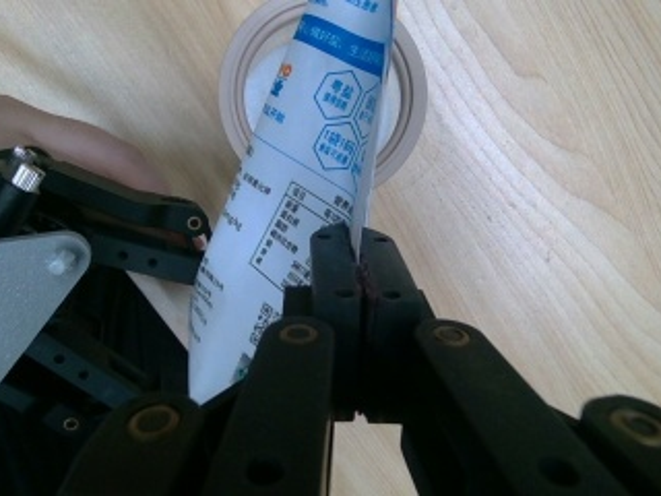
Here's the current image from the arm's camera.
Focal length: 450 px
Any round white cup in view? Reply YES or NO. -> YES.
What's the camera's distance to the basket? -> I can't see the basket here.
